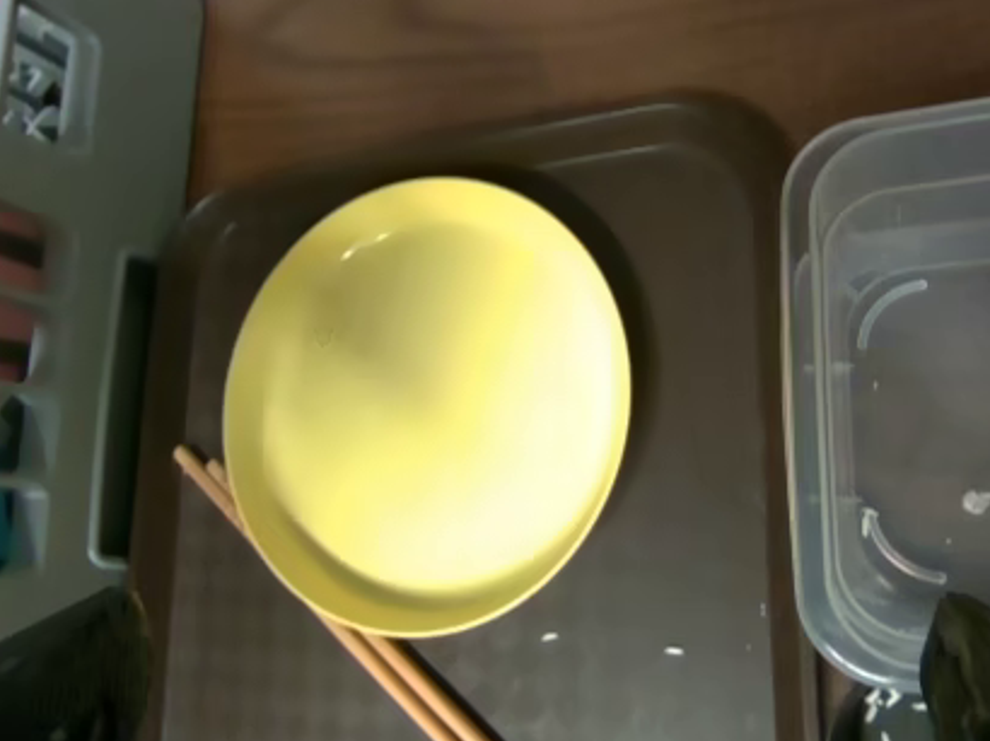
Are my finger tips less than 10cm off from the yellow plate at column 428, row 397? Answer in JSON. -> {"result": false}
